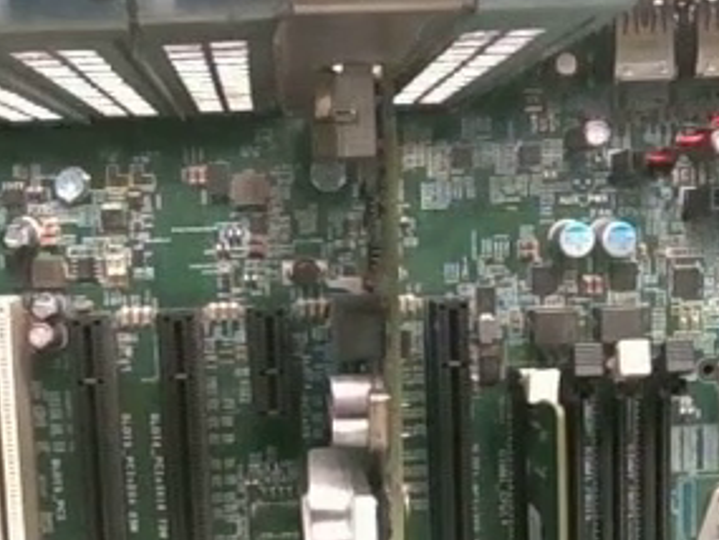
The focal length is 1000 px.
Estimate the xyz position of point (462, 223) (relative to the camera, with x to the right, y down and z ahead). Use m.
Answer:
(0.024, -0.011, 0.234)

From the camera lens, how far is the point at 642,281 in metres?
0.239

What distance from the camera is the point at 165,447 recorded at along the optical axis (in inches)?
9.05

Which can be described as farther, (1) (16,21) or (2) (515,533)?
(2) (515,533)

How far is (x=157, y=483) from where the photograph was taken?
0.757ft

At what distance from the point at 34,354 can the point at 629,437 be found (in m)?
0.141

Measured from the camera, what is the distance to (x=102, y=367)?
22.6 cm

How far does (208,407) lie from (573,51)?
0.387 ft

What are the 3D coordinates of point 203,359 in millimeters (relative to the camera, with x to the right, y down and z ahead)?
(-37, 21, 230)

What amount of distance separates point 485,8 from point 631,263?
128mm

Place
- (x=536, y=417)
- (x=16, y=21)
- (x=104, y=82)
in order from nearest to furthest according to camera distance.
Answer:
(x=16, y=21)
(x=104, y=82)
(x=536, y=417)

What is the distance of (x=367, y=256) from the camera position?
231mm

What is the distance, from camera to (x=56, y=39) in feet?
0.412

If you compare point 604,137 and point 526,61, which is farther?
point 604,137

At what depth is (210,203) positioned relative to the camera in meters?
0.229

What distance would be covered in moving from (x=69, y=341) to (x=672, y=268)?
0.466ft

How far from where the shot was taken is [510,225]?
0.235 m

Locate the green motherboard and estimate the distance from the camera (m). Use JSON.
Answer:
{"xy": [215, 233], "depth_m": 0.230}
